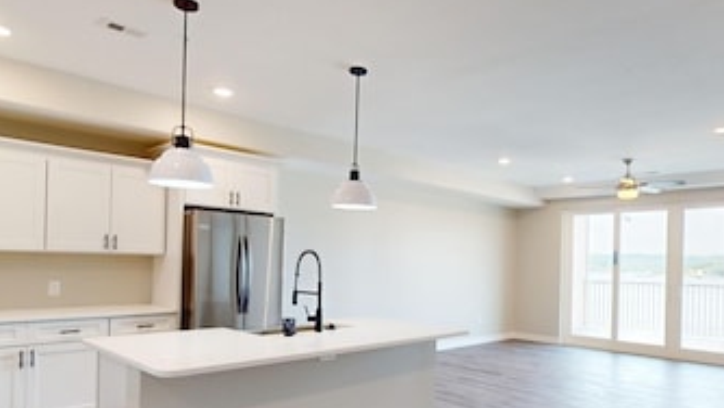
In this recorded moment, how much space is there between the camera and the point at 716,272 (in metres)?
6.88

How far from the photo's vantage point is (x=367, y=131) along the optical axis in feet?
17.7

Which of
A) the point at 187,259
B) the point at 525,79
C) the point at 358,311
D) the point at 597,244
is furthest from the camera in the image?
the point at 597,244

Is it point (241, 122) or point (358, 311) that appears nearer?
point (241, 122)

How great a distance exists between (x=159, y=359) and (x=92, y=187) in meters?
2.55

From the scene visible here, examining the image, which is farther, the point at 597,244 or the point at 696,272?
the point at 597,244

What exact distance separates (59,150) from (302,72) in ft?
6.56

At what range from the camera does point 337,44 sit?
3.35 m

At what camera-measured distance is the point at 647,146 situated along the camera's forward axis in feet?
18.0

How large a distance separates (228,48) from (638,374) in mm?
5721

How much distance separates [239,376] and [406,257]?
4845mm

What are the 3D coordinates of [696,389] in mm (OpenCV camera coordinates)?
(3613, 1992, 5236)

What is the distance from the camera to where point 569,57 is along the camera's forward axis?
332cm

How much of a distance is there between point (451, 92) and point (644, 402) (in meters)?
3.50

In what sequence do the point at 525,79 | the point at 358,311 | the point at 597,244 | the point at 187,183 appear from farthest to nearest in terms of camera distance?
the point at 597,244, the point at 358,311, the point at 525,79, the point at 187,183

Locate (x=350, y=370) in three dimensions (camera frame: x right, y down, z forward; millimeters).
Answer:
(-60, 1043, 3254)

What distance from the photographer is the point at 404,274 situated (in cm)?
737

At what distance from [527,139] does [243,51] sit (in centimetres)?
312

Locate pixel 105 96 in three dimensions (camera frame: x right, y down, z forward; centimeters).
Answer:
(-189, -77, 432)

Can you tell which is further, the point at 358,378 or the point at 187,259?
the point at 187,259

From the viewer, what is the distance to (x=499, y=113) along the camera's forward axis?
462 centimetres

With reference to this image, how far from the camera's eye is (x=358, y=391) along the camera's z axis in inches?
129

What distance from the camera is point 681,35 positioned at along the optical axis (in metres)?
2.91
